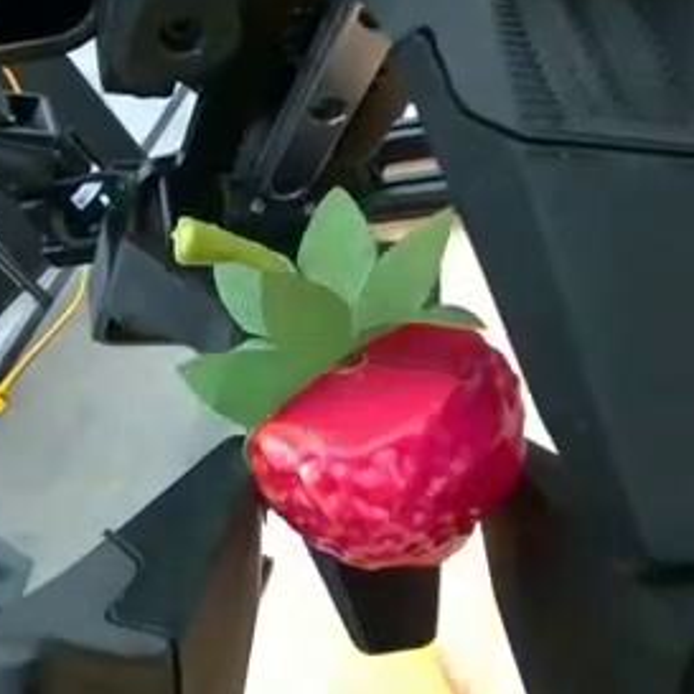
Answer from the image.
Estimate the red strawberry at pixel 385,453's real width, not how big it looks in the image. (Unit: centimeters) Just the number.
2.9
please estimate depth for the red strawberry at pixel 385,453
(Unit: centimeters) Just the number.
8.6
